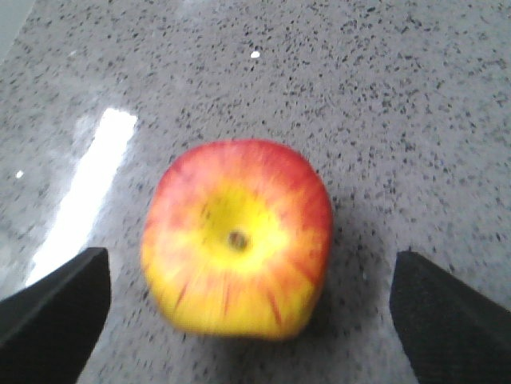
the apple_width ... 60 mm
